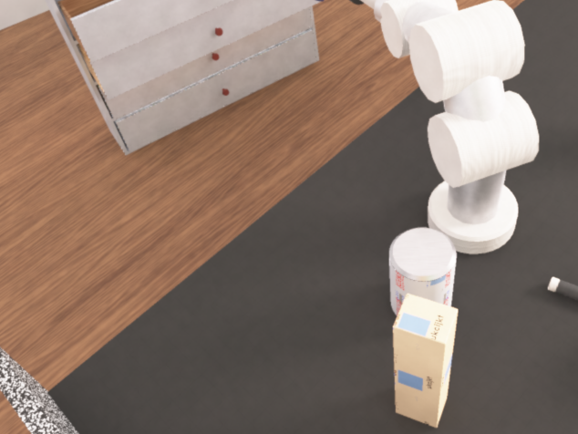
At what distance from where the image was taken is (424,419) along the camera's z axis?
0.671m

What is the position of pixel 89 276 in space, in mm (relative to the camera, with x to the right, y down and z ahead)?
(-659, 198, 2083)

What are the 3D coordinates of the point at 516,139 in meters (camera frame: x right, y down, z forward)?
(0.254, -0.086, 0.685)

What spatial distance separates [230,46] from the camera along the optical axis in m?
2.352

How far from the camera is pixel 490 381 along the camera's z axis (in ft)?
2.288

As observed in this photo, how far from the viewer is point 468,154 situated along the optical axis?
0.680 metres

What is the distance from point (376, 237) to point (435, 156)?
5.95 inches

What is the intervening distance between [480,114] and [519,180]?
0.233 metres

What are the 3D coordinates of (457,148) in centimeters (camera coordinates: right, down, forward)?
(18.5, -7.6, 67.8)

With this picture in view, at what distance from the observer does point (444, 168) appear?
737 mm

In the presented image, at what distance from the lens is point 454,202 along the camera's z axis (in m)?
0.785

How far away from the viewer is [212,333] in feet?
2.596

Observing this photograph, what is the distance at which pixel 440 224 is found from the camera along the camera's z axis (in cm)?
80.3

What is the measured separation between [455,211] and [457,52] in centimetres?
22.7

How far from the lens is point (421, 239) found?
70.1 centimetres

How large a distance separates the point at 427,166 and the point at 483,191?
18.0cm

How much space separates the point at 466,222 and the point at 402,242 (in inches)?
5.53
